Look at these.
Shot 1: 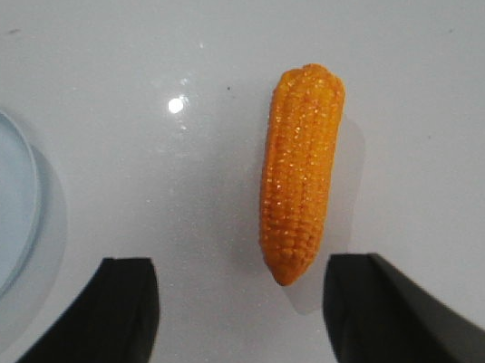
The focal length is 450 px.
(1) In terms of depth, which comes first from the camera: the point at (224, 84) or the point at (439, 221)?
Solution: the point at (439, 221)
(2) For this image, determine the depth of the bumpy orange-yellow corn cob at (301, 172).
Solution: 26.2 cm
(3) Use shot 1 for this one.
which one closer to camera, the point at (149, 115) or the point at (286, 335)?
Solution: the point at (286, 335)
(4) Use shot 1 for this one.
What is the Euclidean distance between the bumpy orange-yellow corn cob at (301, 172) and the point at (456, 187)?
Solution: 10.4 cm
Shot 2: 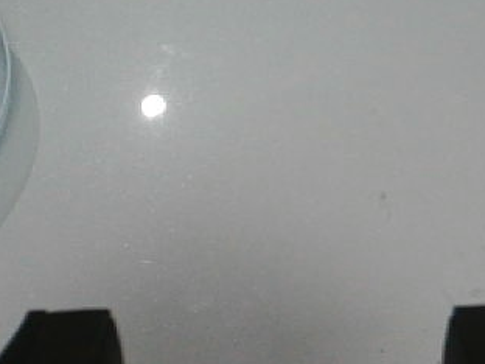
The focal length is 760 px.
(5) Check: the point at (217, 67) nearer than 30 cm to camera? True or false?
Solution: false
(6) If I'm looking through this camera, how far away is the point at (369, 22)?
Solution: 42.5 cm
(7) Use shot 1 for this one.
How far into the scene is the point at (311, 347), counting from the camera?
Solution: 27.0 cm
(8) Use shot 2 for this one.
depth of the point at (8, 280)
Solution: 38.7 cm
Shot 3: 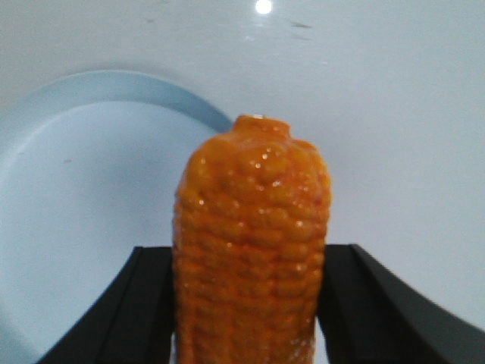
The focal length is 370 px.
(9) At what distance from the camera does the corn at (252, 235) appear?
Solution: 9.1 cm
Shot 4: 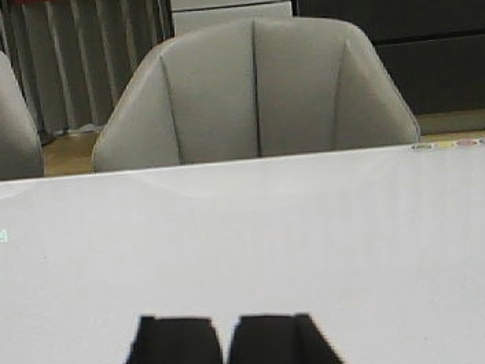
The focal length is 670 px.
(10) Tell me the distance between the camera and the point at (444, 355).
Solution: 46.7 cm
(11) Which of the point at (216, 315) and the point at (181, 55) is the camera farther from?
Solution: the point at (181, 55)
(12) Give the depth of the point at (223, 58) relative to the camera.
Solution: 106.3 cm
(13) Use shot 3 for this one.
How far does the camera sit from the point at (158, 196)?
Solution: 21.6 cm
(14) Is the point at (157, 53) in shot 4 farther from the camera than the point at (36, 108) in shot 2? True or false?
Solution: true
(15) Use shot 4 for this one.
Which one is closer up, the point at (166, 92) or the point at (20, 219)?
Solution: the point at (20, 219)
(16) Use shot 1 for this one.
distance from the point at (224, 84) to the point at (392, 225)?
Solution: 15.6 cm
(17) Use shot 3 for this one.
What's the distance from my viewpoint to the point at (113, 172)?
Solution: 21.7 cm
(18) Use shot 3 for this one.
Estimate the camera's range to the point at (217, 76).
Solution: 22.3 cm
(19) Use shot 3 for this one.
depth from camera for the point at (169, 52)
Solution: 22.4 cm
